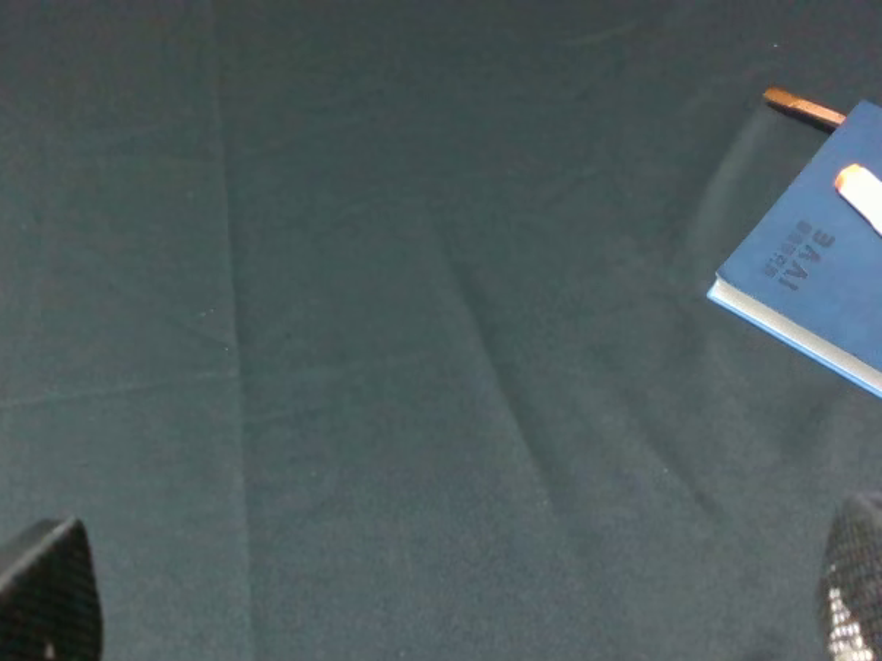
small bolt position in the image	No small bolt visible
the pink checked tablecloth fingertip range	Not in view
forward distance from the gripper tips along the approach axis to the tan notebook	Tan notebook not visible
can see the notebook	YES
